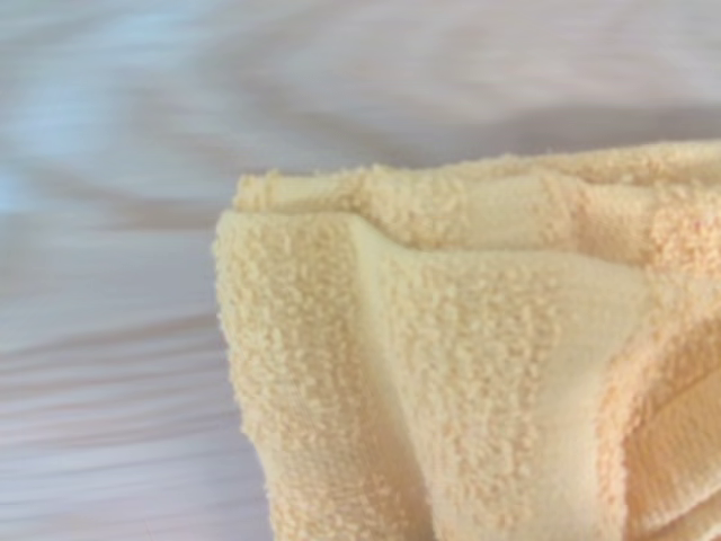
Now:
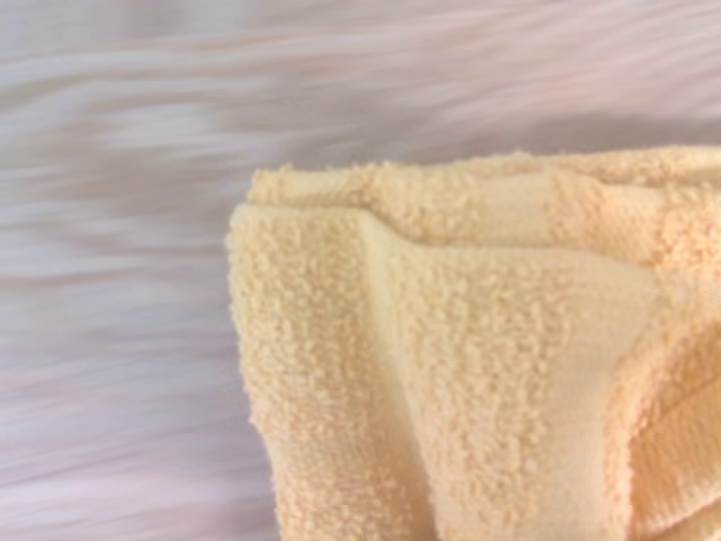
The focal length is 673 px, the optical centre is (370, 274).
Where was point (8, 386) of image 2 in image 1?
out of view
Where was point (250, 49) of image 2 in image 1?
out of view
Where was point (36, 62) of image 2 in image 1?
out of view
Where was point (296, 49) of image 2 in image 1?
out of view
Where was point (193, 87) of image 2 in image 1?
out of view
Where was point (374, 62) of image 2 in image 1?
out of view
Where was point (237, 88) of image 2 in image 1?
out of view
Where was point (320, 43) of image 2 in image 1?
out of view
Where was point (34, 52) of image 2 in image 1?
out of view
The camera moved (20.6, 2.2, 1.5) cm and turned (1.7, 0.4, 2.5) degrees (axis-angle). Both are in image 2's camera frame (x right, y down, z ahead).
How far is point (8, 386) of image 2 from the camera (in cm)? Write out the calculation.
In image 1: out of view, so can't triangulate
Estimated depth: about 15.2 cm
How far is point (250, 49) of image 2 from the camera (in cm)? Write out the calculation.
In image 1: out of view, so can't triangulate
Estimated depth: about 15.3 cm
